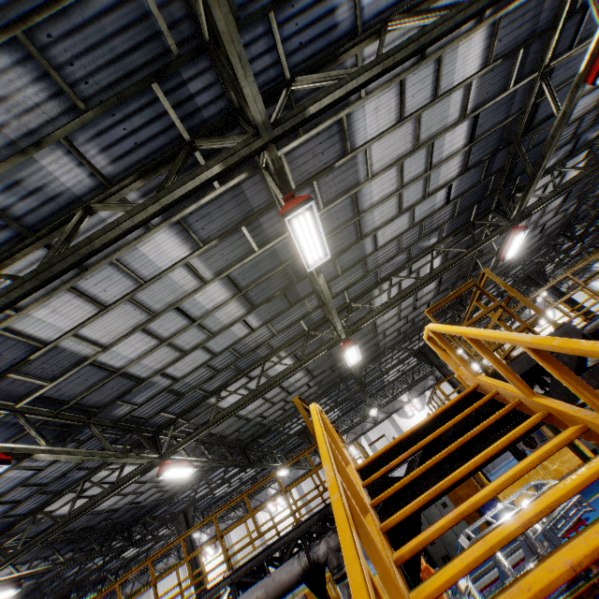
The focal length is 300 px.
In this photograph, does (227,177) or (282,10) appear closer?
(282,10)

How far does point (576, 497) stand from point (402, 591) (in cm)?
811

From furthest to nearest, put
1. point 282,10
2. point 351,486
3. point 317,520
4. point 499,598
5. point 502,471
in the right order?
1. point 502,471
2. point 317,520
3. point 282,10
4. point 351,486
5. point 499,598

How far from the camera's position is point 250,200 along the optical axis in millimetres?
6195

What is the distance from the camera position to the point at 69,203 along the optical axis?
4652mm

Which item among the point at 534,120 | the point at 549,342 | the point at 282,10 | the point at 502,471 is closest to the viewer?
the point at 549,342

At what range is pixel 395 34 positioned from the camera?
17.3 feet

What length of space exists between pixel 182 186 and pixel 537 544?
1052 cm

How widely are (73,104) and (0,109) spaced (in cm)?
76

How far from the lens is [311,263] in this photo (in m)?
6.18

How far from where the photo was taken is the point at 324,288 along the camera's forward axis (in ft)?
25.2

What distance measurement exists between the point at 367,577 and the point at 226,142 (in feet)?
16.6

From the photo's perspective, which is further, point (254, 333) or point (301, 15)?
point (254, 333)

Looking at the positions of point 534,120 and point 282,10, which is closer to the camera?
point 282,10

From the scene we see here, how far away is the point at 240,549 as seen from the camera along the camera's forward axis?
7539 millimetres

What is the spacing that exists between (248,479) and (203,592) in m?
17.5

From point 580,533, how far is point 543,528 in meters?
7.39

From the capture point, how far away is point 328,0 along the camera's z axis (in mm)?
4465

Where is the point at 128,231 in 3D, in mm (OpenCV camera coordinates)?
(-2399, -953, 4207)

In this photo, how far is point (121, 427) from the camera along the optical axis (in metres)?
9.40

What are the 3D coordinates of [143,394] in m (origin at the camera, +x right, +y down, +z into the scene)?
(-4.71, 2.87, 9.05)

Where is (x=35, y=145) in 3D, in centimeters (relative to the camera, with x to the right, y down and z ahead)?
(-348, -203, 394)

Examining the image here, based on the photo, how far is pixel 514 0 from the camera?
19.6ft
